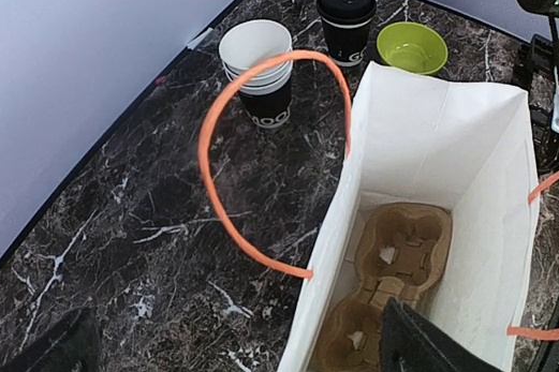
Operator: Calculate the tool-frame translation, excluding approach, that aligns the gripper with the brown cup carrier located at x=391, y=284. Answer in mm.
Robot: Move the gripper 162 mm to the right and 191 mm down.
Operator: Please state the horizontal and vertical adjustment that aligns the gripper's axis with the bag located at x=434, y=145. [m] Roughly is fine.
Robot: To center the bag located at x=434, y=145 on the tool axis, the gripper moves 0.16 m to the right and 0.03 m down.
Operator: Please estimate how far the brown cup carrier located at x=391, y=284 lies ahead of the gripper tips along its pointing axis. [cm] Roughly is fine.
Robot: 18 cm forward.
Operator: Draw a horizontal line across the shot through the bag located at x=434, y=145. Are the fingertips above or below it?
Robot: The fingertips appear below the bag located at x=434, y=145 in the shot.
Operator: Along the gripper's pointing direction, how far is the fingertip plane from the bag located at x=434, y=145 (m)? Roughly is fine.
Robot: That'd be 0.18 m.
